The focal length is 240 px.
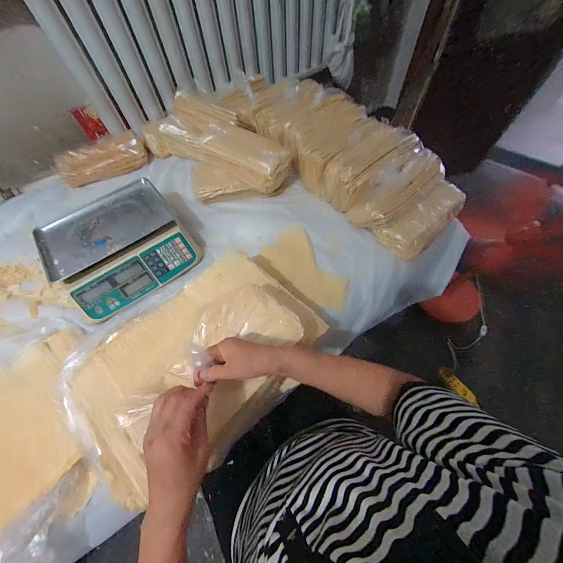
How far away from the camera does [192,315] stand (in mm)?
523

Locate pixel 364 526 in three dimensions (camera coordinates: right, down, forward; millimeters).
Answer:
(66, 194, 192)

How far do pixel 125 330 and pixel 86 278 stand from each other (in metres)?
0.221

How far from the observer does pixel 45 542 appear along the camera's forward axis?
41.0 centimetres

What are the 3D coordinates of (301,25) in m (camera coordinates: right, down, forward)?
(0.097, -1.231, 1.162)

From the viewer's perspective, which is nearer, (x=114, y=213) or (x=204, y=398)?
(x=204, y=398)

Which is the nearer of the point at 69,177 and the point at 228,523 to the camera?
the point at 228,523

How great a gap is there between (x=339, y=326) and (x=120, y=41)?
1.200 m

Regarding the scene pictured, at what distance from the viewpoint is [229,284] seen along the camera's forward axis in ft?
1.807

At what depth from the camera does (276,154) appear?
29.69 inches

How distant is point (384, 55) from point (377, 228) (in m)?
1.698

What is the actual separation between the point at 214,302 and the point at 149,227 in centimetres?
37.5

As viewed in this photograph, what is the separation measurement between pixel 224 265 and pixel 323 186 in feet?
1.445

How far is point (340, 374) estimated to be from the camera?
34.6 cm

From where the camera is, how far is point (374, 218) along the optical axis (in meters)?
0.684

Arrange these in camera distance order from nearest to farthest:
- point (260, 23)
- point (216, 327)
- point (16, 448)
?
point (216, 327), point (16, 448), point (260, 23)

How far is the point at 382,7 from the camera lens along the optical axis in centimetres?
142.4

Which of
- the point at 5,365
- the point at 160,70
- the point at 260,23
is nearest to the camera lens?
the point at 5,365

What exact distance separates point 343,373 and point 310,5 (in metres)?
1.621

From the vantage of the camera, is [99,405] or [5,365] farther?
[5,365]

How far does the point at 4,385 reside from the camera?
0.535 meters

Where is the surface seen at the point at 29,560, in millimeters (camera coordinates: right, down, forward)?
(-402, 444, 385)

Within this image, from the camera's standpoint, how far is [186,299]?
54.2 cm
